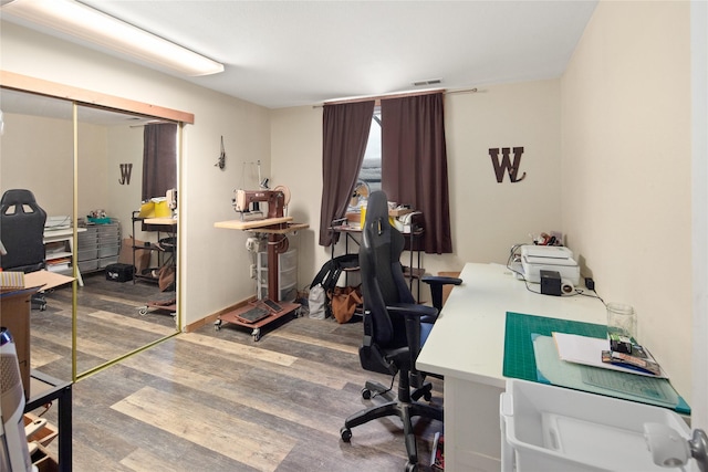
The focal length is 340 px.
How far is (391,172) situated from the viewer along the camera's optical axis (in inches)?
143

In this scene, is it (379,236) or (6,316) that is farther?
(379,236)

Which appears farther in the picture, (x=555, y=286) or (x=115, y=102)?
(x=115, y=102)

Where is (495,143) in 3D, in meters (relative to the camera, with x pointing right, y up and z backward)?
(1.38, 0.91, -3.33)

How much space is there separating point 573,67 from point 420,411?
8.76ft

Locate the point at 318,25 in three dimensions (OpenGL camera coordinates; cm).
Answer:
(-23, 134, -216)

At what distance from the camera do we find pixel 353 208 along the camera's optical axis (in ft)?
13.0

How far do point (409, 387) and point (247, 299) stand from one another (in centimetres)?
263

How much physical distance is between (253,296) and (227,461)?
8.28 feet

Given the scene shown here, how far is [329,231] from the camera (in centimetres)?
395

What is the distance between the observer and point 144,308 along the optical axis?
3254mm

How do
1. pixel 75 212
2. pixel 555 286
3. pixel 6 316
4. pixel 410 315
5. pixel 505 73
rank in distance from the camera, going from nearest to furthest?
1. pixel 6 316
2. pixel 410 315
3. pixel 555 286
4. pixel 75 212
5. pixel 505 73

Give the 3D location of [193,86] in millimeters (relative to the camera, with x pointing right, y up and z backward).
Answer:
(-1540, 1429, -3254)

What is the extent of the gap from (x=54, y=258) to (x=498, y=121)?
383cm

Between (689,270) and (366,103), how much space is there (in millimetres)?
3264

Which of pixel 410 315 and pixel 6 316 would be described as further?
pixel 410 315

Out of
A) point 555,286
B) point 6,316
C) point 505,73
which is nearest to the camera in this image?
point 6,316

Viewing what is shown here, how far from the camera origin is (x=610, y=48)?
5.52 ft

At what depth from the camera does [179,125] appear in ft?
10.5

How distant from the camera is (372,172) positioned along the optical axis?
4.03 meters

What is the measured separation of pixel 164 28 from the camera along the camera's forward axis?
2.21 metres

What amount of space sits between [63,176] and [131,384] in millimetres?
1540

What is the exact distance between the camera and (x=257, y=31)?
2248 millimetres
